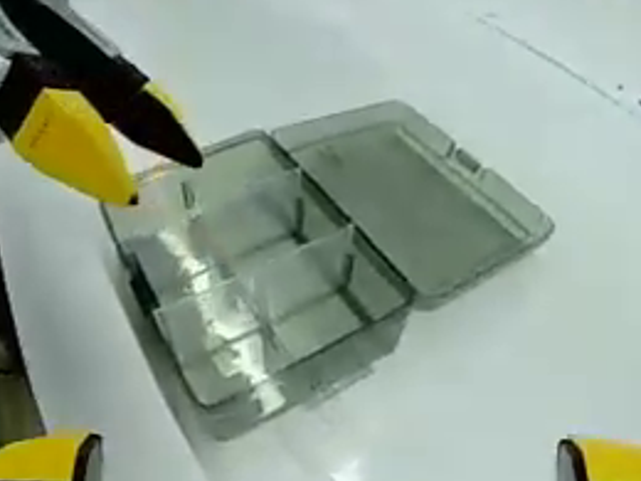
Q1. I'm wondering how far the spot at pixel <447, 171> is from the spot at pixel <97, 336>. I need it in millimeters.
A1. Just about 255 millimeters.

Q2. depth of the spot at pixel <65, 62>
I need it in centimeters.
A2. It's about 22.0 centimeters away.

